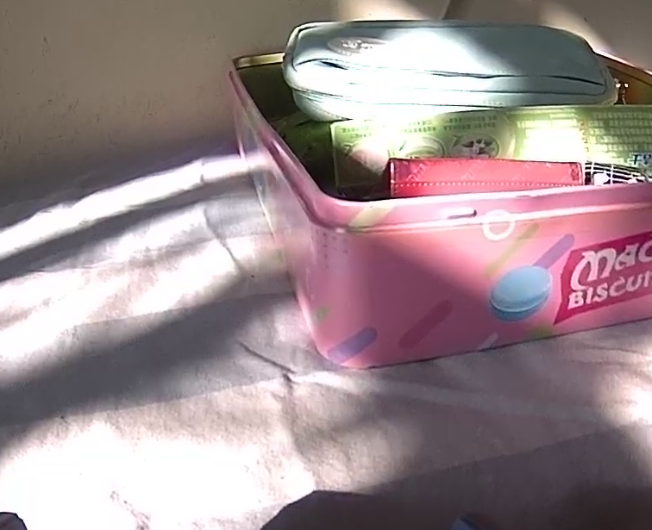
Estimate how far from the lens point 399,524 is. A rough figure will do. 0.19 meters
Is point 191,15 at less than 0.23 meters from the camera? No
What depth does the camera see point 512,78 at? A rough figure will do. 0.39 meters
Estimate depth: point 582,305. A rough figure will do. 0.26 meters
